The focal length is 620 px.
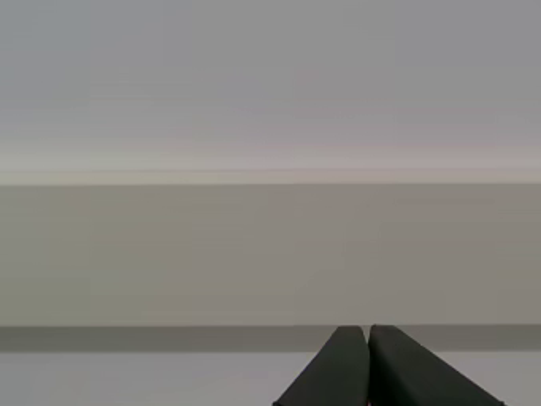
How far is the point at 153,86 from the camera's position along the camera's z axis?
0.433 m

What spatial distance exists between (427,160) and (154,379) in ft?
0.892

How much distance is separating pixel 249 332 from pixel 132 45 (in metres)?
0.227

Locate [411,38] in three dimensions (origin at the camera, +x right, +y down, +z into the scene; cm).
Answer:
(9.4, -10.8, 41.5)

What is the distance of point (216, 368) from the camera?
0.489 metres

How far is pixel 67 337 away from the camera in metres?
0.489

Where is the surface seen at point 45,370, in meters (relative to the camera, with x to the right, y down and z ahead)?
(-0.180, 0.134, 0.493)

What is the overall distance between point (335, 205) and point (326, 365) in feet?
1.121

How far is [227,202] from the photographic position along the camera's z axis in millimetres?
427

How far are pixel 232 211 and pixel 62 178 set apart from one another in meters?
0.121

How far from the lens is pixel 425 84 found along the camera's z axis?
42.4 centimetres

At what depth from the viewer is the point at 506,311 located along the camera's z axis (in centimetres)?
43.8

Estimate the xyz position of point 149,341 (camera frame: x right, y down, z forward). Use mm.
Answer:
(-95, 110, 487)

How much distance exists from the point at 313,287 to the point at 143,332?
5.67 inches

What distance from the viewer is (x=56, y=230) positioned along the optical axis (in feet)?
1.446

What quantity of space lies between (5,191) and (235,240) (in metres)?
0.161

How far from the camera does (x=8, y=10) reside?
0.423 metres

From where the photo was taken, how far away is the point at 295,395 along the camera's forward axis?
0.236 feet
